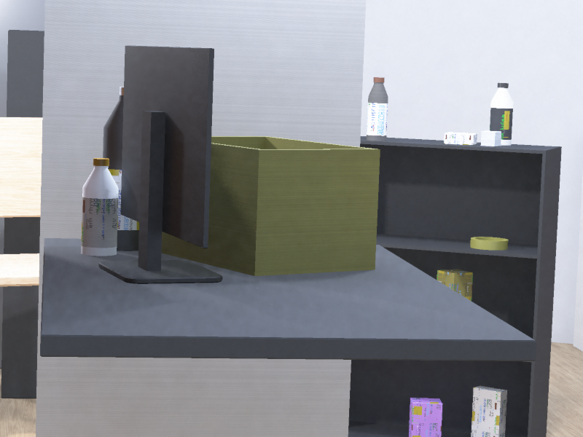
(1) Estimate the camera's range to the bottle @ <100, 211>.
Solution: The camera is 3.04 m from the bottle @ <100, 211>.
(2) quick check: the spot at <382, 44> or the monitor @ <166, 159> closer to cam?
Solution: The monitor @ <166, 159> is closer.
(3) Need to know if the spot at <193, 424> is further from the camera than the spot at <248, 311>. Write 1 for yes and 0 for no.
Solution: 1
